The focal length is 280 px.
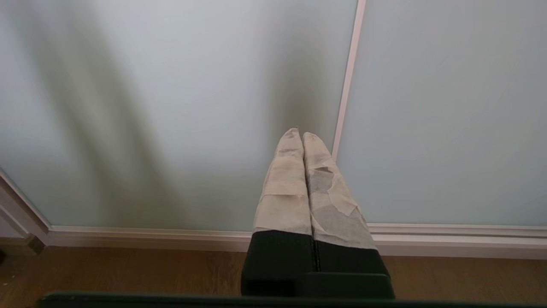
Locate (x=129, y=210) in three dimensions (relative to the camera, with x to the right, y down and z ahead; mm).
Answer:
(-392, 154, 750)

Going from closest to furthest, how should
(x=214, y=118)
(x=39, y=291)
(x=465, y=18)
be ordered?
(x=465, y=18) < (x=214, y=118) < (x=39, y=291)

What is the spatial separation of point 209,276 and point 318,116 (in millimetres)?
577

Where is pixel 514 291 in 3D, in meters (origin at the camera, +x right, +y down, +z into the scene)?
(0.692, 0.398, 0.793)

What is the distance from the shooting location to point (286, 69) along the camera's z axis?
475 mm

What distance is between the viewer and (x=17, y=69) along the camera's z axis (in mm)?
497

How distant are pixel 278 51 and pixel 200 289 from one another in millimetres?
672

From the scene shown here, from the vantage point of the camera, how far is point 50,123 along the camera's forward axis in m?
0.57

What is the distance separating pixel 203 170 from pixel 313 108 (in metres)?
0.29

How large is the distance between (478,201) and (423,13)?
53.8cm

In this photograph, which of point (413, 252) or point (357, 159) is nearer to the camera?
point (357, 159)

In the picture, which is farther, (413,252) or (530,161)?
(413,252)

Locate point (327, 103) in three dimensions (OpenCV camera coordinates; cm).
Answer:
(9.9, -9.3, 51.7)

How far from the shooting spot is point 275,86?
49.8cm

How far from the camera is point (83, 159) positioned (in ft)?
2.07

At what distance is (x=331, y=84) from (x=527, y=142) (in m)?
0.45

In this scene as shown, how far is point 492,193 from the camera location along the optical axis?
688 millimetres

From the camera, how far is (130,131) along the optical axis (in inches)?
22.67

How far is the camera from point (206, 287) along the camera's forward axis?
0.79 meters

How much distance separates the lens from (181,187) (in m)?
0.68

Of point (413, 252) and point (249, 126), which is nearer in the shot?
point (249, 126)

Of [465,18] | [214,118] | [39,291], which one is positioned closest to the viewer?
[465,18]

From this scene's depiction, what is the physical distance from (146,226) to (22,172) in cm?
31.7
